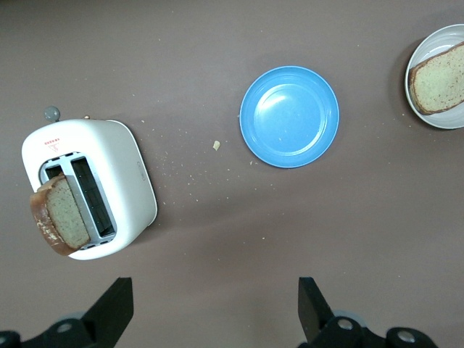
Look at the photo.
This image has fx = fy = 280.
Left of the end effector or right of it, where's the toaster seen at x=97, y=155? Hmm, left.
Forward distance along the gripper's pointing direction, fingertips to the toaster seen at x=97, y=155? About 26.5 centimetres along the axis.
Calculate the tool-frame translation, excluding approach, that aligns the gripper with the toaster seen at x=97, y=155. The gripper should go 19.7 centimetres left and 7.2 centimetres up.
